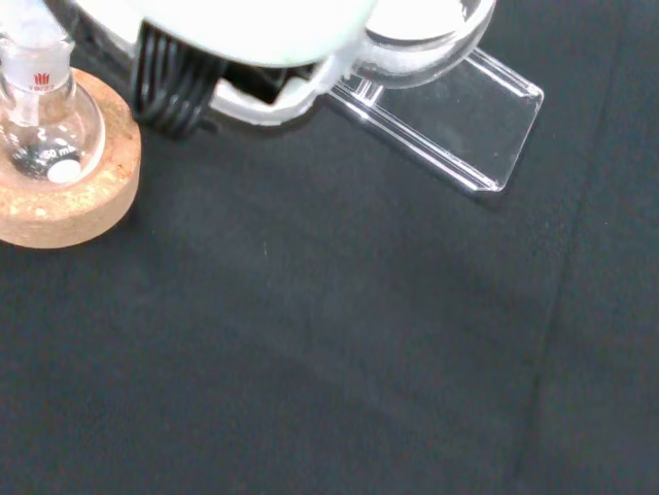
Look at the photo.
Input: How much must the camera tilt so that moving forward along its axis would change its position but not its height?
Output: 59 degrees
